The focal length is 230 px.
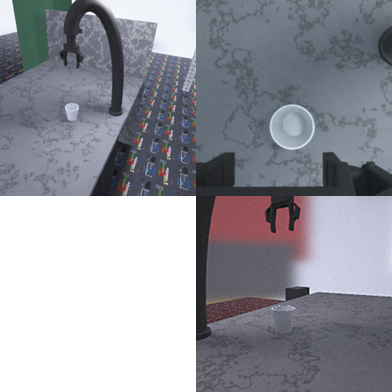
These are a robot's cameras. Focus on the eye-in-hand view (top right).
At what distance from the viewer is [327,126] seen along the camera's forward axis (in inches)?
19.39

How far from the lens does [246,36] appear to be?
511mm

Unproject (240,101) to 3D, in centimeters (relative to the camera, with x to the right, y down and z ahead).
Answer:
(-11.7, 0.8, 50.5)

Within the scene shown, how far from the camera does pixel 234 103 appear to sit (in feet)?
1.66

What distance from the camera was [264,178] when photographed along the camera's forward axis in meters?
0.49

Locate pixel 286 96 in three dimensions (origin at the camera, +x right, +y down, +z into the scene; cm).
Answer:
(-1.7, -0.4, 50.0)

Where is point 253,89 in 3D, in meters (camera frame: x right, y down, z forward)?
(-0.087, -0.018, 0.505)

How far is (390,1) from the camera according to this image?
496 mm

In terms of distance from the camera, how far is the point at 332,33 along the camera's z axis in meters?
0.50

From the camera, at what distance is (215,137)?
1.657 ft

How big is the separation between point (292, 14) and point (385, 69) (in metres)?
0.24

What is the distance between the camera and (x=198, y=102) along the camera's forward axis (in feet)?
1.68

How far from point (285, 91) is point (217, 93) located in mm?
149

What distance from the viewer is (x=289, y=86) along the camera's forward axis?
50.1 centimetres
